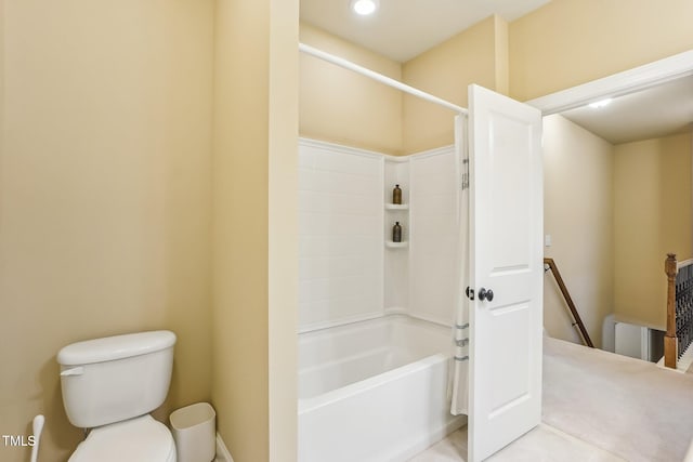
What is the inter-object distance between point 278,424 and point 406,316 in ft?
5.68

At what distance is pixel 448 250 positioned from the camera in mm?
2467

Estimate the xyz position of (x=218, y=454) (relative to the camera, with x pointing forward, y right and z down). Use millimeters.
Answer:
(1688, -682, 1191)

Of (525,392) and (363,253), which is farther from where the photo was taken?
(363,253)

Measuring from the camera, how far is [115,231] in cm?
163

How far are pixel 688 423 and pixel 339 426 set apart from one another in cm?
239

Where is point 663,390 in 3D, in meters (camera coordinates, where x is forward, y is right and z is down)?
(2.54, 2.53, 1.27)

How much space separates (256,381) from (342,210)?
1.47m

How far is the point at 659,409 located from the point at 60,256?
3855 mm

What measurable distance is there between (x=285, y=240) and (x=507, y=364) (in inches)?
61.7

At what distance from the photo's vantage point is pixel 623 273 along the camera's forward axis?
4910 millimetres

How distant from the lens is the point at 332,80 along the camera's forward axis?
2506 mm

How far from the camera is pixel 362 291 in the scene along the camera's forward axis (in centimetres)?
262

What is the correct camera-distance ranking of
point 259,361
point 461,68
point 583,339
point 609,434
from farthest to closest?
point 583,339 → point 461,68 → point 609,434 → point 259,361

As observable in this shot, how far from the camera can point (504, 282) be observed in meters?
1.86

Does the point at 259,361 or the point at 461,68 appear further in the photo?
the point at 461,68

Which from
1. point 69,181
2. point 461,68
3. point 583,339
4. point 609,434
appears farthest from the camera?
point 583,339

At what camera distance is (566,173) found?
394cm

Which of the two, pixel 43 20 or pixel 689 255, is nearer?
pixel 43 20

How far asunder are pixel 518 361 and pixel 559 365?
1509 millimetres

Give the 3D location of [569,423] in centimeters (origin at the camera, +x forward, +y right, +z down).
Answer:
(212, 149, 129)

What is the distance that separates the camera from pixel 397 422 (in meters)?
1.75

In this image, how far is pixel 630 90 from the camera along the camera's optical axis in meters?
1.77
